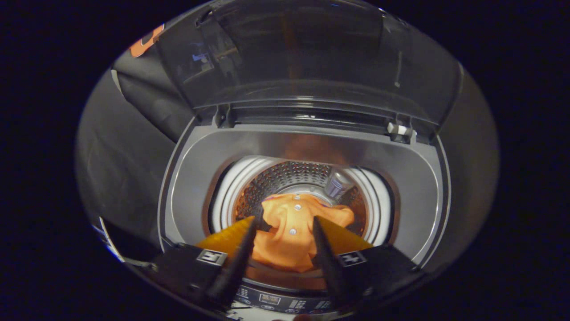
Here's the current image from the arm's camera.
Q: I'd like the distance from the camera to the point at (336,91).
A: 126 millimeters or so.
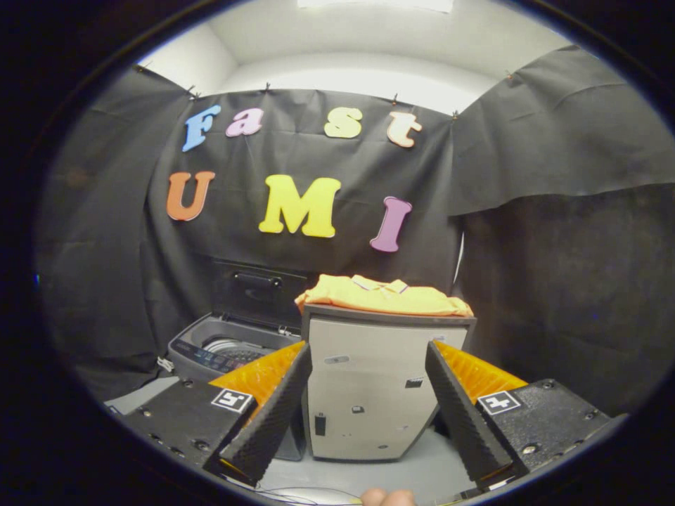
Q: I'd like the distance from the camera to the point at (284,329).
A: 727 millimeters or so.
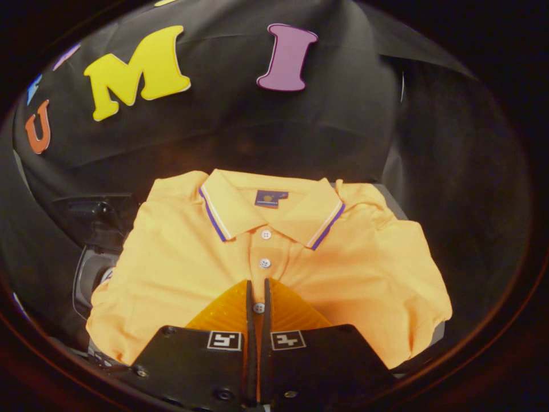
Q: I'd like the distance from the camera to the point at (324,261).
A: 158 millimeters or so.
